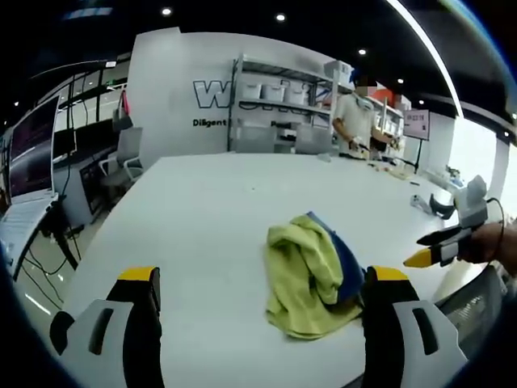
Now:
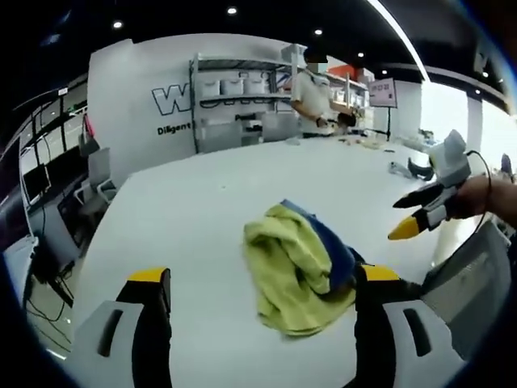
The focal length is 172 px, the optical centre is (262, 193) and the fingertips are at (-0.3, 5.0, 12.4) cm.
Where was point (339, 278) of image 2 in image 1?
[347, 292]
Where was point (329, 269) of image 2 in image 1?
[340, 282]
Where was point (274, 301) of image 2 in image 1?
[284, 301]
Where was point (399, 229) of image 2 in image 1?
[414, 258]
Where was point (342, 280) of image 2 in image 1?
[350, 294]
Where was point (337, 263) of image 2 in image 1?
[348, 278]
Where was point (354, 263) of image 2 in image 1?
[363, 281]
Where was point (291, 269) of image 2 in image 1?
[306, 276]
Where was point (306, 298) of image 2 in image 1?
[313, 305]
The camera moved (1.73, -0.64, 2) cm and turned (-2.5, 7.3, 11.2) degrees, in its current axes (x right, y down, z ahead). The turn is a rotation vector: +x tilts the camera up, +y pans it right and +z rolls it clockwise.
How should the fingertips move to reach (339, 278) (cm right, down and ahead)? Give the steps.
In image 1: (347, 292)
Lens distortion: too large to triangulate
Depth by eye ≈ 20.6 cm
Right of the camera ≈ 10.9 cm
Down from the camera ≈ 12.1 cm
Offset = (right, down, depth) − fingertips = (10.9, 12.1, 20.6) − (-0.3, 5.0, 12.4) = (11.2, 7.1, 8.2) cm
Would closing now pinch that exact spot? no
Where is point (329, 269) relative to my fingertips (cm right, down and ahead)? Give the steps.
In image 1: (340, 282)
Lens distortion: too large to triangulate
Depth by eye ≈ 21.5 cm
Right of the camera ≈ 9.5 cm
Down from the camera ≈ 10.8 cm
Offset = (right, down, depth) − fingertips = (9.5, 10.8, 21.5) − (-0.3, 5.0, 12.4) = (9.8, 5.8, 9.1) cm
Would closing now pinch that exact spot? no
